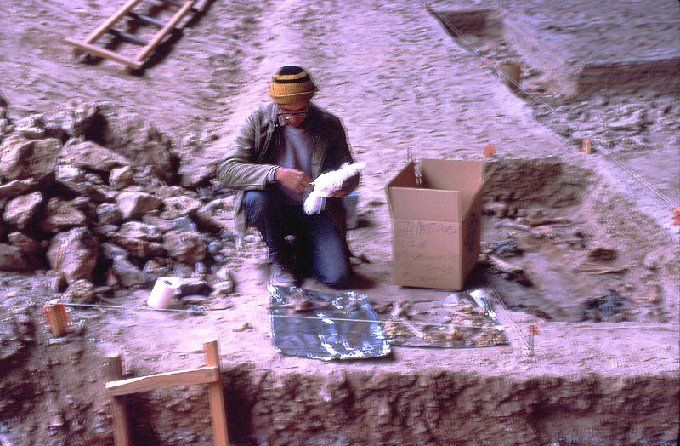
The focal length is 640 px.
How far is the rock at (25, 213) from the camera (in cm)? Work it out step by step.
Endpoints: (39, 191), (15, 229)
Actual span ≈ 21.0 cm
Span in pixels = √((39 − 15)² + (229 − 191)²) = 45 px
Depth = focal length × actual span ÷ span in pixels = 640 × 21.0 ÷ 45 = 298.7 cm
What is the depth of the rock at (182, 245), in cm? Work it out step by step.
Endpoints: (163, 247), (207, 247)
Actual span ≈ 22.3 cm
Span in pixels = 207 − 163 = 44 px
Depth = focal length × actual span ÷ span in pixels = 640 × 22.3 ÷ 44 = 324.4 cm
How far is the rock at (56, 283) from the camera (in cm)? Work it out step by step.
Endpoints: (55, 270), (55, 292)
Actual span ≈ 10.2 cm
Span in pixels = 292 − 270 = 22 px
Depth = focal length × actual span ÷ span in pixels = 640 × 10.2 ÷ 22 = 296.7 cm
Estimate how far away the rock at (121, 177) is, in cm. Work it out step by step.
Endpoints: (108, 178), (134, 178)
Actual span ≈ 14.9 cm
Span in pixels = 134 − 108 = 26 px
Depth = focal length × actual span ÷ span in pixels = 640 × 14.9 ÷ 26 = 366.8 cm
